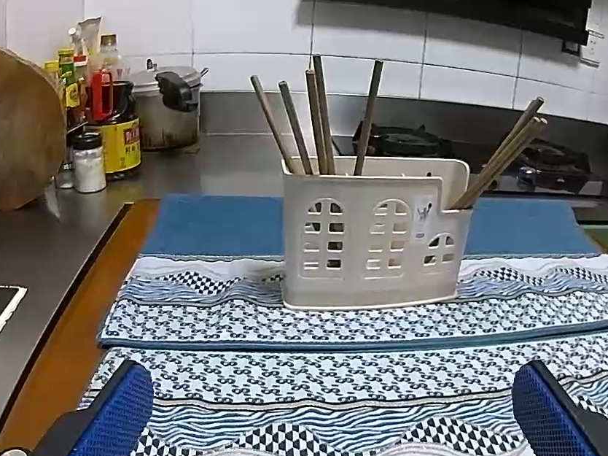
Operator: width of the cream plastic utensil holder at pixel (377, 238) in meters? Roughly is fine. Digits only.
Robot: 0.19
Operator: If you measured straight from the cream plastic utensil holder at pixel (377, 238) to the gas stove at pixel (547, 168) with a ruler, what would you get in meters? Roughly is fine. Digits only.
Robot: 0.85
